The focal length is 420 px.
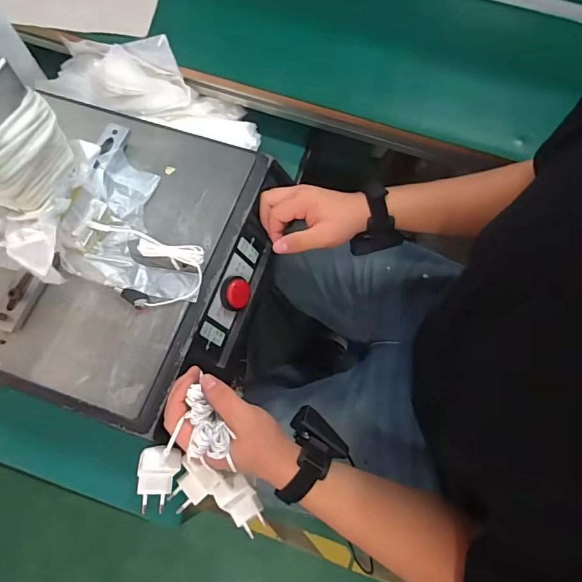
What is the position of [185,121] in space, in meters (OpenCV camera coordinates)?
(-0.158, -0.254, 0.628)

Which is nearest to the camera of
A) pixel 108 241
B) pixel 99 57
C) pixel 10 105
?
pixel 10 105

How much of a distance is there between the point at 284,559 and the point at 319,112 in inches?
44.94

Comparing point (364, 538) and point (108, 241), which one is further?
point (108, 241)

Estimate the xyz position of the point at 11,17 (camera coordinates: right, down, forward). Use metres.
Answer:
(-0.413, -0.404, 0.617)

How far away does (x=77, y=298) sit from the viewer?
480 mm

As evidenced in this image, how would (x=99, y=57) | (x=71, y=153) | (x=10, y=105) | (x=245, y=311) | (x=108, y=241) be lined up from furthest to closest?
(x=99, y=57), (x=245, y=311), (x=108, y=241), (x=71, y=153), (x=10, y=105)

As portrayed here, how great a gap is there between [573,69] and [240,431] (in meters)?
0.688

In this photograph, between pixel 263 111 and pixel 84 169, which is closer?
pixel 84 169

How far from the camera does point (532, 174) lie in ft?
1.562

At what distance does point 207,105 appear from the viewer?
652 millimetres

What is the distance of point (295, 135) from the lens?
2.170 ft

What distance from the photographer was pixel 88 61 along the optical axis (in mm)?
655

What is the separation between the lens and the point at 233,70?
61.0 centimetres

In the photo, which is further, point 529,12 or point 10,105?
point 529,12

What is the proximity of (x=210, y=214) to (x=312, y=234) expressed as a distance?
130 mm

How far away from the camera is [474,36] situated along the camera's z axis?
659 mm

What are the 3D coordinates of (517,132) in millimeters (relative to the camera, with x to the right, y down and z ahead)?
(318, -222, 585)

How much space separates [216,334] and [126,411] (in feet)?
0.436

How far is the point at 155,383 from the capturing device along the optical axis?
0.446 m

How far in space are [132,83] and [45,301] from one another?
0.351 metres

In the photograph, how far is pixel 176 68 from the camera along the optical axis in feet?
2.039

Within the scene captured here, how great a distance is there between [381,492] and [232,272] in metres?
0.308
